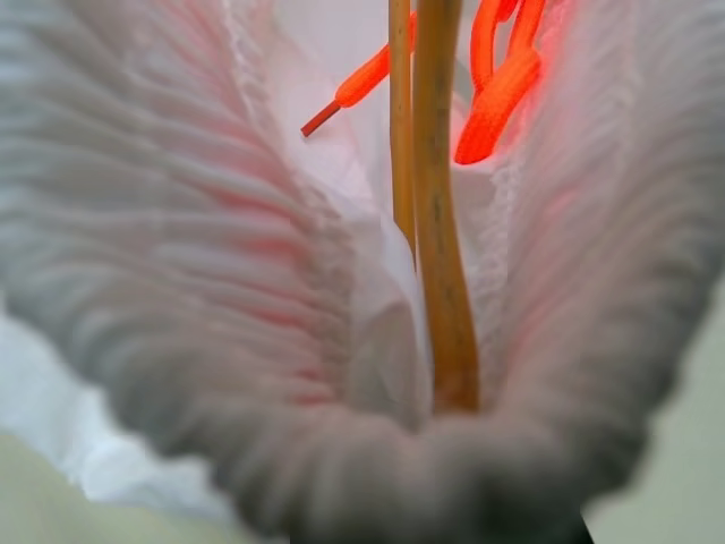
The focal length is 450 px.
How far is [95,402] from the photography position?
11.9 centimetres

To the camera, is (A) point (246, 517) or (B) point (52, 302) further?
(B) point (52, 302)

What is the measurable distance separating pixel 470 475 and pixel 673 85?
0.110m

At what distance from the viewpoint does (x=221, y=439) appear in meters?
0.115

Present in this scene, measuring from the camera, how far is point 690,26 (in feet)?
0.339

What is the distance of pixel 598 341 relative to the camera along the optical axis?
152mm

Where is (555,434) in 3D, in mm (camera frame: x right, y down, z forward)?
(60, 50, 135)

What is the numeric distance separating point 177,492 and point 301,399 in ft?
0.254

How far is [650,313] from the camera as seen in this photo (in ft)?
0.391

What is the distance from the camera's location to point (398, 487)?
0.378 feet

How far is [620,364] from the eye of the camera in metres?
0.140

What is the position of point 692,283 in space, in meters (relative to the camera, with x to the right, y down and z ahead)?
(0.071, 0.003, 0.094)

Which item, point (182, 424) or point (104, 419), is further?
point (104, 419)

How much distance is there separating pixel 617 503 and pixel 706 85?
18.2 centimetres

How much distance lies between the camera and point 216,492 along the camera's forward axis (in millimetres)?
115

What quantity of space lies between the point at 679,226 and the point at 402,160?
7.2cm

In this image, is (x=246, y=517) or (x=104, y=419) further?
(x=104, y=419)

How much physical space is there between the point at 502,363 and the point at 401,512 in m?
0.047

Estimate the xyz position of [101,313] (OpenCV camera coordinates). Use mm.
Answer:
(-89, 15, 153)

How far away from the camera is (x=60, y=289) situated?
0.489 feet
